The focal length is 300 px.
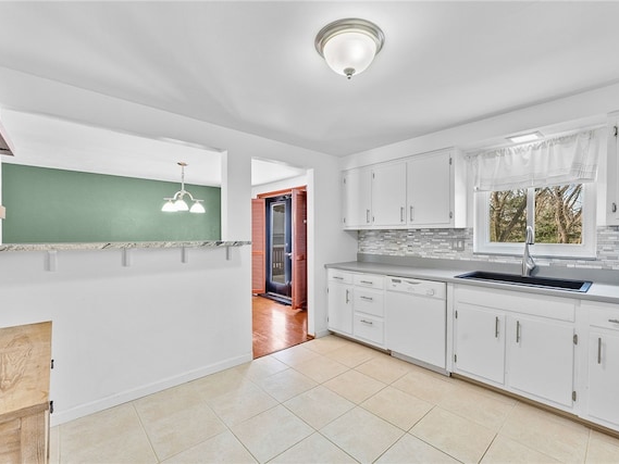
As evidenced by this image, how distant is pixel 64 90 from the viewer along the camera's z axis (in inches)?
82.6

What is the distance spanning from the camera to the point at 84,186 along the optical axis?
209 inches

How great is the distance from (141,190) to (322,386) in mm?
5276

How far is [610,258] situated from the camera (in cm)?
221

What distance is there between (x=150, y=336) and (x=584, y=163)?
3756 millimetres

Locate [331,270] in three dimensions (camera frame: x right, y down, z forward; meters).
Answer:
(0.28, 0.47, 3.70)

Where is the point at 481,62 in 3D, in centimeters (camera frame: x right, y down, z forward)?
(105, -103, 177)

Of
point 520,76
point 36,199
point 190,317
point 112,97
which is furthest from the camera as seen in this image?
point 36,199

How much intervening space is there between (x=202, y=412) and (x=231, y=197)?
1781 millimetres

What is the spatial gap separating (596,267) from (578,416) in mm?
1109

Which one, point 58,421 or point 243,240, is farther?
point 243,240

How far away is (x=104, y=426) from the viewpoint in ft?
6.67

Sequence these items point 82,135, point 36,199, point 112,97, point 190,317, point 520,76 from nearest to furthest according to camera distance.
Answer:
point 520,76, point 112,97, point 190,317, point 82,135, point 36,199

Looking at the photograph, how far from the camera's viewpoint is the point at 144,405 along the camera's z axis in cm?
227

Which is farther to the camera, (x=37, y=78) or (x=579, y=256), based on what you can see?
(x=579, y=256)

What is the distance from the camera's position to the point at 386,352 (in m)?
3.13

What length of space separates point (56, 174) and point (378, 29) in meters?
5.69

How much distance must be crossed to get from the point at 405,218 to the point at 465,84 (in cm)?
151

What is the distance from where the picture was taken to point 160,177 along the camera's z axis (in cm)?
593

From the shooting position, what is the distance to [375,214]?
3.55 meters

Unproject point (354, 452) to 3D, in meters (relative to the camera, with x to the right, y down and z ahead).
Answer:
(0.27, 1.30, 1.75)

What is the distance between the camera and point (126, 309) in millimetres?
2358

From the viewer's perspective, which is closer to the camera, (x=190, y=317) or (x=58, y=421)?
(x=58, y=421)
